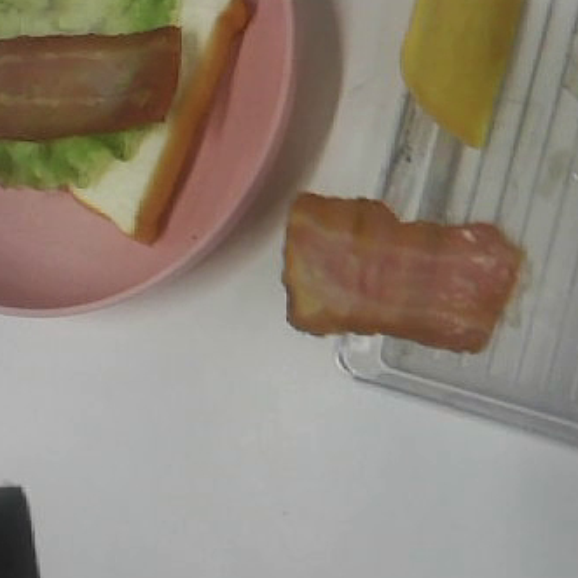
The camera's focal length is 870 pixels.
Input: Compute the distance along the gripper's forward axis from the finger tips to the spare bacon strip at (399, 275). I need it in millimeters. No need to be exact. Reply in plain English.
Output: 191 mm forward.
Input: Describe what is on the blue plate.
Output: The plate is pink; it holds bread, lettuce and bacon.
Input: The spare bacon strip at (399, 275): left or right of the hand? Reply in plain English.
Output: It's right for the spare bacon strip at (399, 275).
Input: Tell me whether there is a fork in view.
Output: No, there is no fork in view.
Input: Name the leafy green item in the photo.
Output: Lettuce
